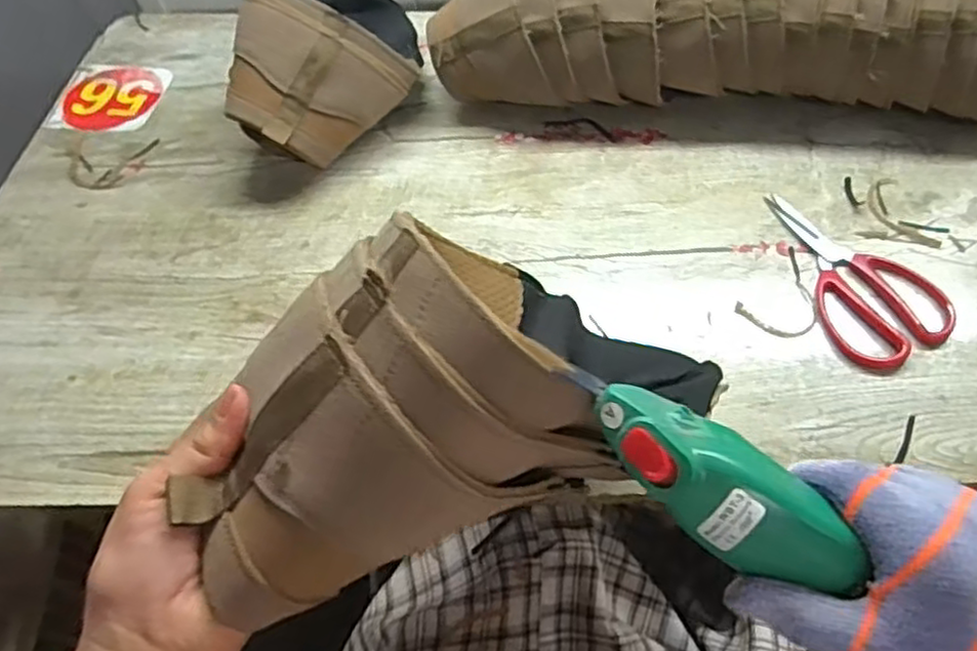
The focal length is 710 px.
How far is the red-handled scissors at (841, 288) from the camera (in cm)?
61.3
